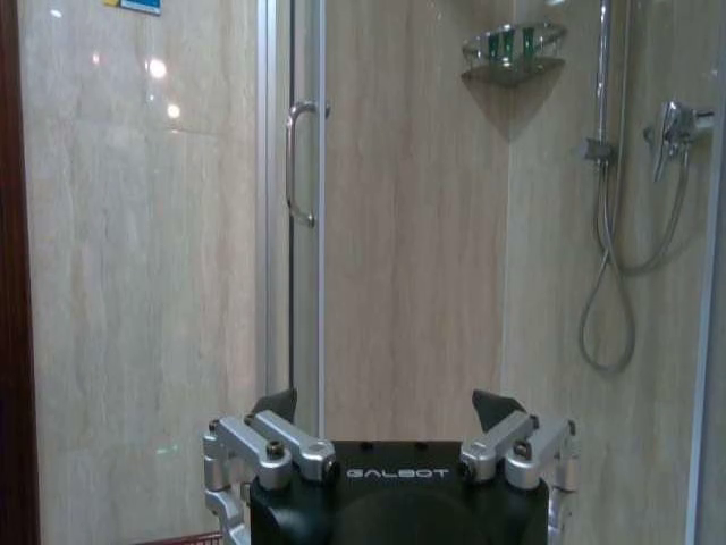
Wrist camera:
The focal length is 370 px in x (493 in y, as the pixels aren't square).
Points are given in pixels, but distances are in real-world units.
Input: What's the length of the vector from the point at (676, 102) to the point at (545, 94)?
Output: 15.0 in
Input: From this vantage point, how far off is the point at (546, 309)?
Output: 42.5 in
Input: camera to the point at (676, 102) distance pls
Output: 30.0 in
